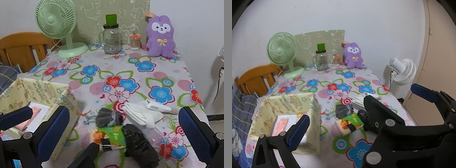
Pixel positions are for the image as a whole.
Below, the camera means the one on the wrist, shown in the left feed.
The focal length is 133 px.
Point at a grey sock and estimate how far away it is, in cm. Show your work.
Location: (108, 117)
Opposite edges: (95, 118), (122, 115)
Size in the image = sqrt((122 - 95)^2 + (118 - 115)^2) = 27 px
Physical size ≈ 6.1 cm
Depth = focal length * physical size / size in the image = 133 * 6.1 / 27 = 30.0 cm
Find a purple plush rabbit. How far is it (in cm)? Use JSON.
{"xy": [160, 36], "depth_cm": 57.3}
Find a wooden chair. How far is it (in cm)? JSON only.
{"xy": [17, 49], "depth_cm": 83.3}
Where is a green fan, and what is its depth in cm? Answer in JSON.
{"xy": [56, 23], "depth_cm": 49.4}
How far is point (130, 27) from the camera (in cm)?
69.5
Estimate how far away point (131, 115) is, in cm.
26.6
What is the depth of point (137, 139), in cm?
22.7
